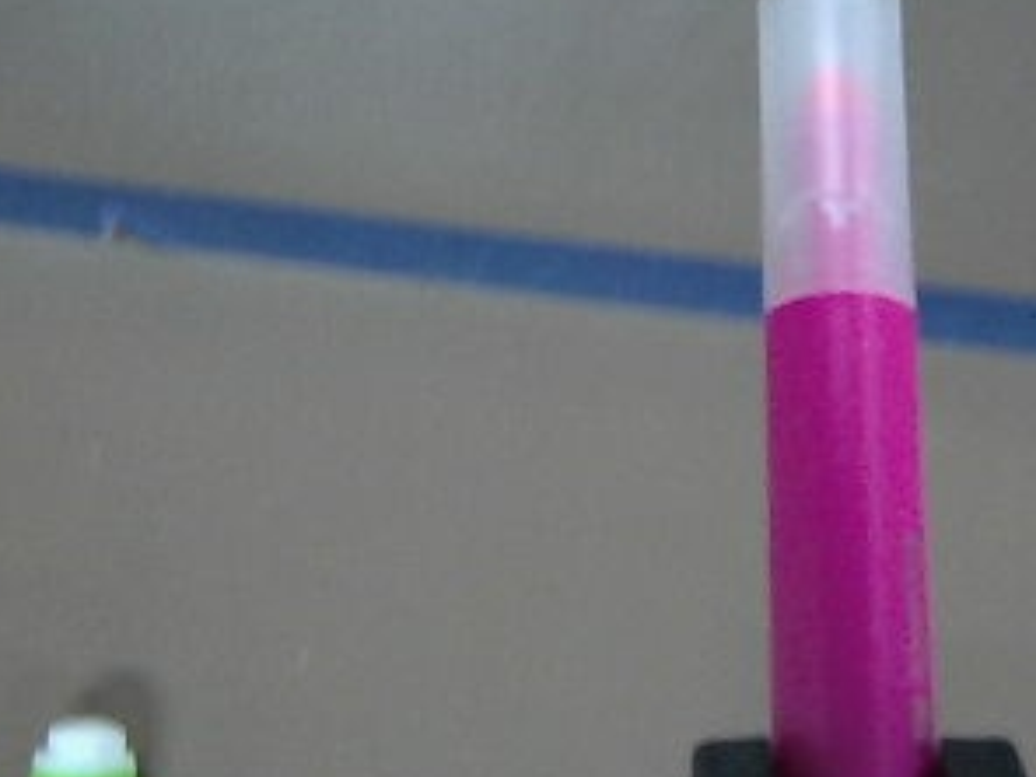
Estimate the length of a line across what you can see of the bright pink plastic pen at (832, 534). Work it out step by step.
Actual size ≈ 1.5 cm
Edges: (770, 537), (920, 531)
Size in pixels = sqrt((920 - 770)^2 + (537 - 531)^2) = 150 px
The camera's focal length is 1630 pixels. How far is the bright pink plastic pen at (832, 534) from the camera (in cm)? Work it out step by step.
Depth = focal length * actual size / size in pixels = 1630 * 1.5 / 150 = 16.3 cm
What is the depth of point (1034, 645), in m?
0.271
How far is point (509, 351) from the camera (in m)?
0.276
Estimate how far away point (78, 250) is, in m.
0.276
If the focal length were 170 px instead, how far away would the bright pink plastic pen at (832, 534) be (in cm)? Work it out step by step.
Depth = focal length * actual size / size in pixels = 170 * 1.5 / 150 = 1.7 cm
